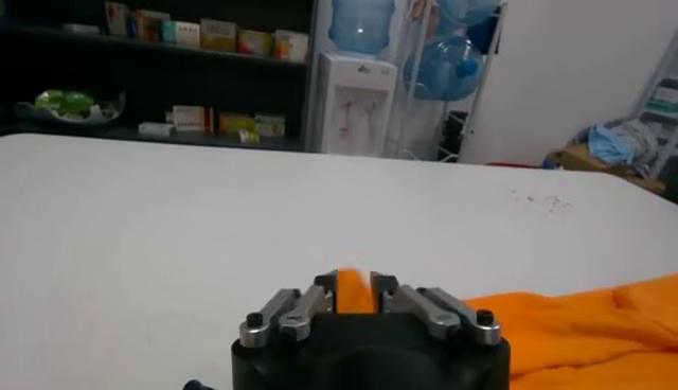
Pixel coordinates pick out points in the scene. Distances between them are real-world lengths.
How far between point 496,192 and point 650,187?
6.645ft

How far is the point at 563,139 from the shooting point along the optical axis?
2.225 metres

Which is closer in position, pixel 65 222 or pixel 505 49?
pixel 65 222

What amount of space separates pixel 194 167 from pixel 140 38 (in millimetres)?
1295

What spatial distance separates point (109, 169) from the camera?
0.497 metres

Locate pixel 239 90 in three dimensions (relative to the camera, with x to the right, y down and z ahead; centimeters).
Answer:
(-50.3, -52.8, 170.5)

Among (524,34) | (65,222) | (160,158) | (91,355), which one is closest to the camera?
(91,355)

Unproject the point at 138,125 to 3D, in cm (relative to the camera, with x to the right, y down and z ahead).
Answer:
(-92.7, -33.0, 156.9)

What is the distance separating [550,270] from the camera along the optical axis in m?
0.416

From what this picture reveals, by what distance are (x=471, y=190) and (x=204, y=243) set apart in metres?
0.444

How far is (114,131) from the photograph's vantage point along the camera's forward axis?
1.488 m

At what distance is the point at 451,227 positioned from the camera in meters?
0.480

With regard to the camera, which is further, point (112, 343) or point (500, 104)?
point (500, 104)

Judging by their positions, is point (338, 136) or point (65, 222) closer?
point (65, 222)

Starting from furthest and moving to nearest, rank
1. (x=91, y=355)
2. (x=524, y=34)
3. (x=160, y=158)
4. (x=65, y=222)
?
(x=524, y=34)
(x=160, y=158)
(x=65, y=222)
(x=91, y=355)

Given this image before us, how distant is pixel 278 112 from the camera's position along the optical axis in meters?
1.784

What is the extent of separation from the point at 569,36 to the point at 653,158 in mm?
915

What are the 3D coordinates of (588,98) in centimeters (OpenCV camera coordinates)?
(151.7, -61.6, 212.0)

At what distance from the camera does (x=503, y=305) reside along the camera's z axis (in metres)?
0.327

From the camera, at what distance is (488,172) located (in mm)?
704

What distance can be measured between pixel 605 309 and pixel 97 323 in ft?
1.480

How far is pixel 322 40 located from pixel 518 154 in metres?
1.428

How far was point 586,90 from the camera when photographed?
2.095m
